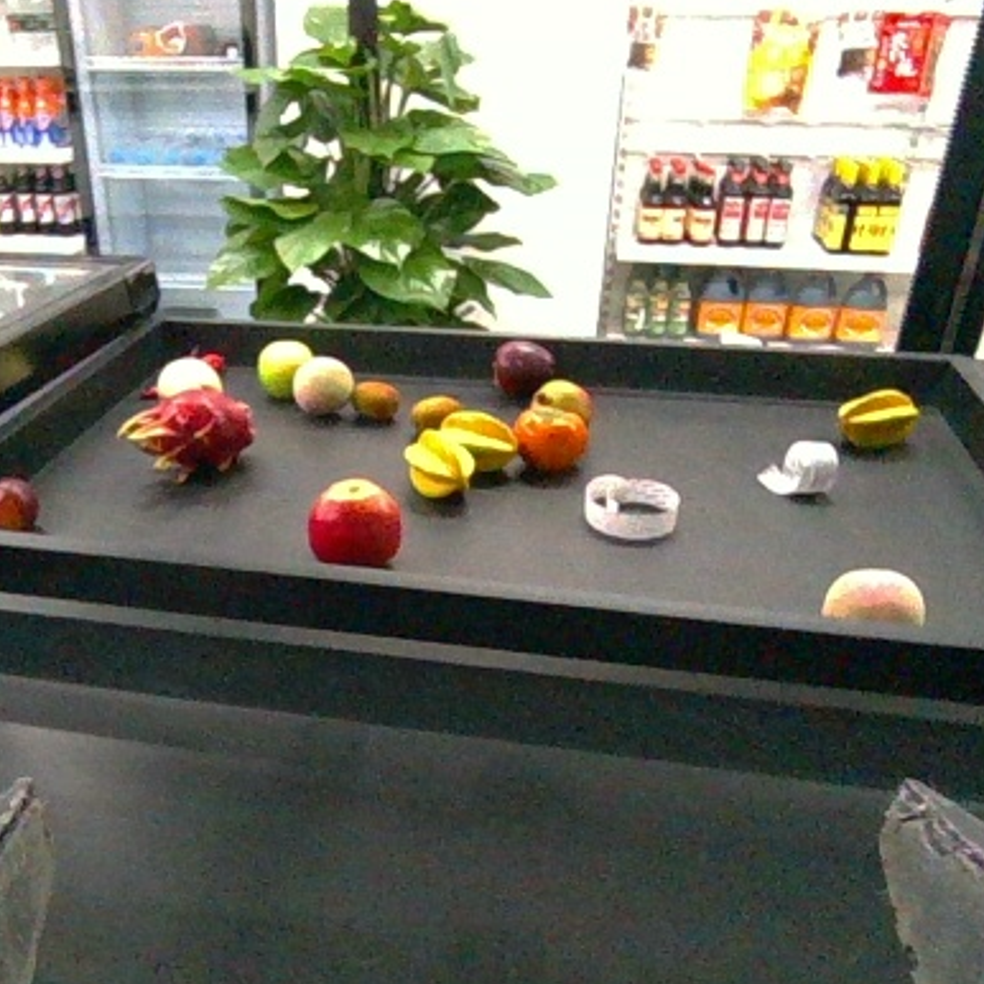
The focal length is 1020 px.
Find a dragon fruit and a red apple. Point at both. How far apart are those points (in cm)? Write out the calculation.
Dragon fruit: at (197, 426), depth ≈ 118.4 cm
Red apple: at (355, 526), depth ≈ 99.4 cm
Difference in the image plane ≈ 22.4 cm
Depth difference = 118.4 − 99.4 = 19.0 cm
Straight-line distance = √(difference in the image plane² + depth difference²) = √(22.4² + 19.0²) = 29.4 cm
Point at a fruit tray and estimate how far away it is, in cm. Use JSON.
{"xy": [980, 508], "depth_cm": 109.2}
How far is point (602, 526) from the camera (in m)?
1.078
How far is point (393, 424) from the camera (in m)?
1.358
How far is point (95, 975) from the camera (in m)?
0.615
